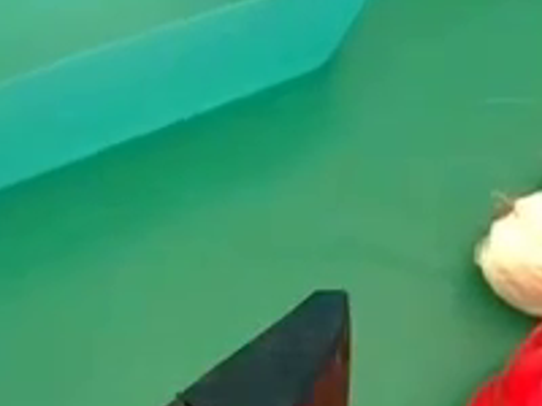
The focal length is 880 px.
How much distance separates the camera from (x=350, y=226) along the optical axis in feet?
1.00

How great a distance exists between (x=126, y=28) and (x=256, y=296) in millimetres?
112

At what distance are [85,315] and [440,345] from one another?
11.4 cm

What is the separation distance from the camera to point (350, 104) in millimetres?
327

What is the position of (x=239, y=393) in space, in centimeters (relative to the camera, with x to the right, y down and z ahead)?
(-0.2, 1.6, 7.7)

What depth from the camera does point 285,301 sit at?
0.29 metres

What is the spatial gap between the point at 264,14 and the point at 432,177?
0.09 meters

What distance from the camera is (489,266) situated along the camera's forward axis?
0.938ft

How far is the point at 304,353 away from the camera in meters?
0.09

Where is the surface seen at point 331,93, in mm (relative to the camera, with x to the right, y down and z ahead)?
(24, -41, 327)

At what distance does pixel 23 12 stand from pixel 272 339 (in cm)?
26.4

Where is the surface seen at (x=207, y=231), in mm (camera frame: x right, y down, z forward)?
(-20, 9, 298)

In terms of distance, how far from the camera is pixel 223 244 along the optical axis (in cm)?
29.6

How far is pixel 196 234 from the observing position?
29.7cm

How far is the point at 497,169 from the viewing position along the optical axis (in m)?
0.32

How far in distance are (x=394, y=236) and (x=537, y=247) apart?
52 millimetres

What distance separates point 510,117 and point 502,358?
0.10m

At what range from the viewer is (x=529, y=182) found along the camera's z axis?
12.63 inches
